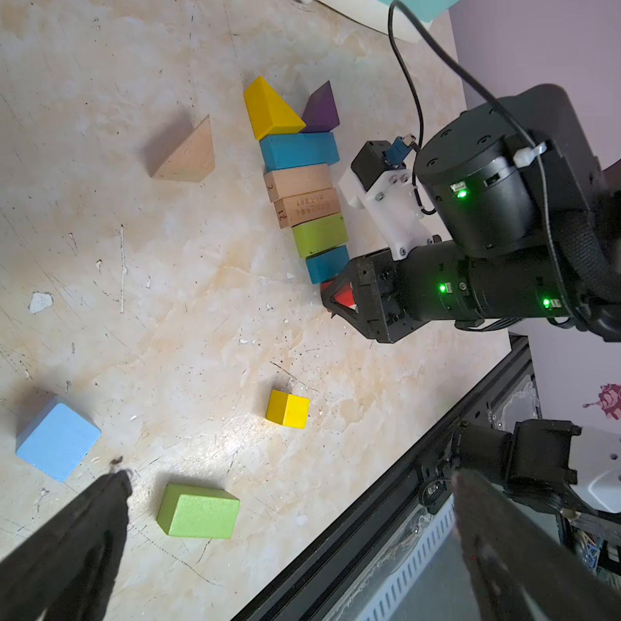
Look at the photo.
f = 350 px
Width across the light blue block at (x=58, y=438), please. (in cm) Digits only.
3.3

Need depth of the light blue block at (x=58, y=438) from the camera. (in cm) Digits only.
19.0

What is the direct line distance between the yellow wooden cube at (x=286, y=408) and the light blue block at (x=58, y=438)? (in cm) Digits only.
16.2

